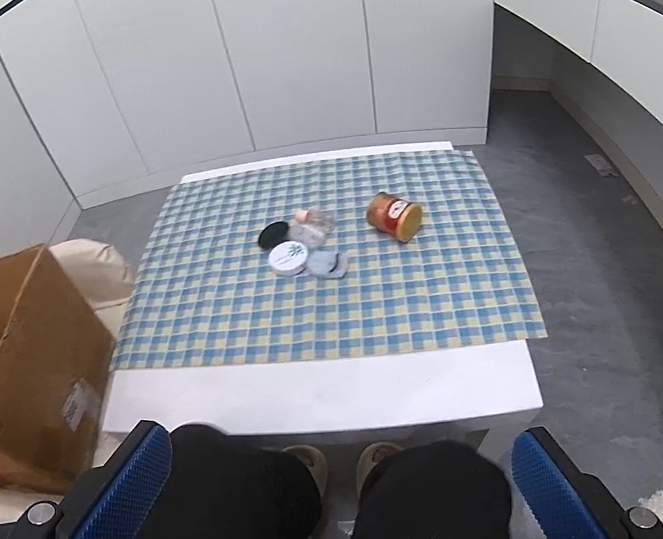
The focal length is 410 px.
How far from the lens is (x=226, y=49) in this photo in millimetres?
1218

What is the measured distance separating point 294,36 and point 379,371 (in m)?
1.167

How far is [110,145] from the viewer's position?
144.5cm

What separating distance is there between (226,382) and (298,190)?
363mm

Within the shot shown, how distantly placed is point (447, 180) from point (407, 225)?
17.1 centimetres

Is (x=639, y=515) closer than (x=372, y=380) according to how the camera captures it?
Yes

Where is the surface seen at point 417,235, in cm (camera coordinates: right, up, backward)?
(12.5, 5.1, -59.2)

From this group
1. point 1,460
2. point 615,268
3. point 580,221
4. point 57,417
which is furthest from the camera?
point 580,221

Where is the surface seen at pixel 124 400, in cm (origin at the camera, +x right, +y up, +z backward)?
(-27.2, -16.5, -47.1)

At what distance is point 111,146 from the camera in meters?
1.450

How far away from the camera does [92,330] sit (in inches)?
20.83

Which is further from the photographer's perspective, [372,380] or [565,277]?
[565,277]

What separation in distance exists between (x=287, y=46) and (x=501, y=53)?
45.76 inches

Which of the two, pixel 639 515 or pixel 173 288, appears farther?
pixel 173 288

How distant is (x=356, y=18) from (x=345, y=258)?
1.000 m

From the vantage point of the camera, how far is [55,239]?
1461 millimetres

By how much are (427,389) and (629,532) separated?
39.2 cm

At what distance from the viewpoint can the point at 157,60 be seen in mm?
1214

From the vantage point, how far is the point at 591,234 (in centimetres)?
114.2

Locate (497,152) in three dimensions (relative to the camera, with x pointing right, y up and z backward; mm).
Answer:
(638, 467, -1476)

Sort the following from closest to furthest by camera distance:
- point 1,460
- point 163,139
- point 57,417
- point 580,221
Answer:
1. point 1,460
2. point 57,417
3. point 580,221
4. point 163,139

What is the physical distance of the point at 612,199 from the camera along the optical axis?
1243 millimetres

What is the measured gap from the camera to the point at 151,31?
44.48 inches
